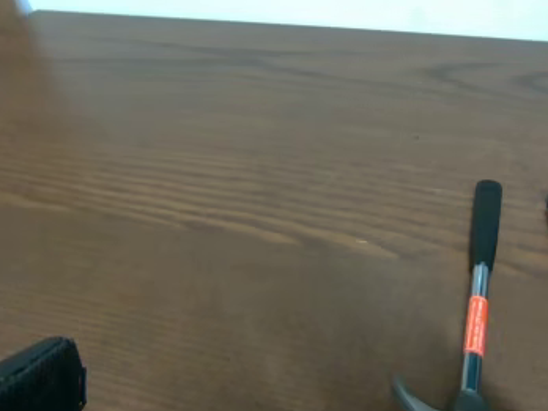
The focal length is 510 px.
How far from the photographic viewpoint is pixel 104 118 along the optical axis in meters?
0.469

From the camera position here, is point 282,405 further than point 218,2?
No

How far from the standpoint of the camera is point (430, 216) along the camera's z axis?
32.5 centimetres

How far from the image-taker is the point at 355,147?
0.395m

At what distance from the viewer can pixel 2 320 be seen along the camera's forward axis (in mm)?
298

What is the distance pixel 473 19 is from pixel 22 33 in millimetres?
537

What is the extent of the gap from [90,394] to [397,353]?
0.486ft

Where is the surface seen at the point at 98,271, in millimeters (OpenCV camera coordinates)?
(-103, 39, 320)

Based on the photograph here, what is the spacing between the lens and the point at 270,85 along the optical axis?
0.490 m

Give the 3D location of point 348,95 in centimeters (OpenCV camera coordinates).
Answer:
(6.9, -10.1, 46.0)

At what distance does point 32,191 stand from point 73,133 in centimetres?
8.0

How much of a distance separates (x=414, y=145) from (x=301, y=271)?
0.507 ft

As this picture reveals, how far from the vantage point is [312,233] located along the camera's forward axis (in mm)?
325

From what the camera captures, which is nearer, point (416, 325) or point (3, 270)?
point (416, 325)

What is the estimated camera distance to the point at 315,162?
0.384 meters

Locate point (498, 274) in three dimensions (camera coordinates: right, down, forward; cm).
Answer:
(12.9, 4.0, 28.1)

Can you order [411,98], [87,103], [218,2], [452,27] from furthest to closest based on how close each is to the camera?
[218,2]
[452,27]
[87,103]
[411,98]

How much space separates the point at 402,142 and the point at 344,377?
211mm

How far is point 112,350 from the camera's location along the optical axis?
273 millimetres

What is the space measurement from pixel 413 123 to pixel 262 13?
11.37 inches

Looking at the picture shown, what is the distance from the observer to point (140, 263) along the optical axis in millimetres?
321

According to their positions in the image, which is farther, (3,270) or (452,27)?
(452,27)

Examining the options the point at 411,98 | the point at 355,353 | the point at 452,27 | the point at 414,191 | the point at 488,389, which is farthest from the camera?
the point at 452,27
